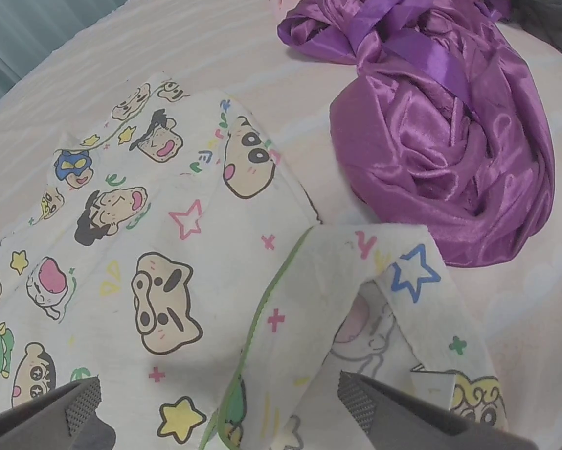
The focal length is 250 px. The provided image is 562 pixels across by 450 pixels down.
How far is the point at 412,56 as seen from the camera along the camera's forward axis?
0.454 ft

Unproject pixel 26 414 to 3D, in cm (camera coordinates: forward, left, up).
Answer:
(3.0, 6.0, -4.7)

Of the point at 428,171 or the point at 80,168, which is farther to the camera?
the point at 80,168

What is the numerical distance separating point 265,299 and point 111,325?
0.288 ft

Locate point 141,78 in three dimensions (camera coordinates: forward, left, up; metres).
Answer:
(0.262, 0.162, 0.190)

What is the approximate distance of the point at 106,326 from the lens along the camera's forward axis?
0.111 metres

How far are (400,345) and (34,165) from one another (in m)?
0.412

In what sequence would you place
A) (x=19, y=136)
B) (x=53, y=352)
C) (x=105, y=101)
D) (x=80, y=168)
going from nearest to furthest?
1. (x=53, y=352)
2. (x=80, y=168)
3. (x=105, y=101)
4. (x=19, y=136)

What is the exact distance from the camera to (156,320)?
0.114 metres

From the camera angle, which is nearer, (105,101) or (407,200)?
(407,200)

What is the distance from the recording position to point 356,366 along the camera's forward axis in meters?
0.102

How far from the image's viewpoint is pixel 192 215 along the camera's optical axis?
13.3 cm

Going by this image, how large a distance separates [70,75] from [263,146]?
52.8 centimetres

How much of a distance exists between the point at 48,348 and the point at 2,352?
7.2 cm

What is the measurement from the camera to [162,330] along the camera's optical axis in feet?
0.366

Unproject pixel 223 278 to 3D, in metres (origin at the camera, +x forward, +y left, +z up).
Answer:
(0.121, 0.028, -0.027)

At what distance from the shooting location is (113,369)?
0.323 feet

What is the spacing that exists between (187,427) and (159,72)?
0.317m

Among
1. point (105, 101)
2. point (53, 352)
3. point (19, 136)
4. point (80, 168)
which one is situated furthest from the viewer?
point (19, 136)

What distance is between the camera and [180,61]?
25.9 centimetres

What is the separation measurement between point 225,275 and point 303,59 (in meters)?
0.206

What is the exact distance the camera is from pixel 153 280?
0.393 feet
